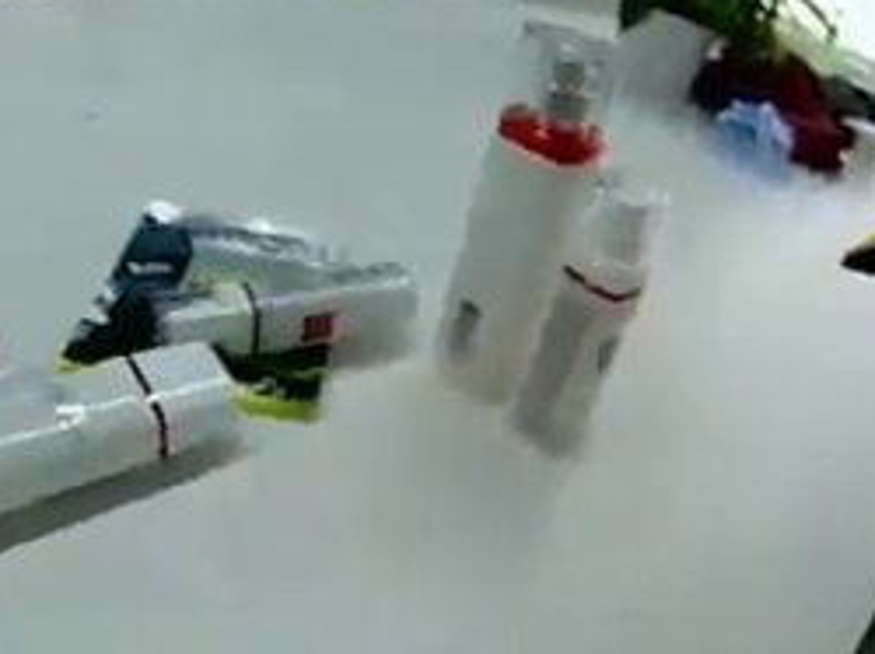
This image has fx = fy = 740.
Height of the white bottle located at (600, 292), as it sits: 4.6 in
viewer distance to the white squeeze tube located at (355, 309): 13.3 in
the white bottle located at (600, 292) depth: 10.9 in
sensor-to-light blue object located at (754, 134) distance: 31.4 in
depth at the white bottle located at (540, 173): 10.9 in
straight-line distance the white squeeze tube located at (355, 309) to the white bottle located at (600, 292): 4.5 in
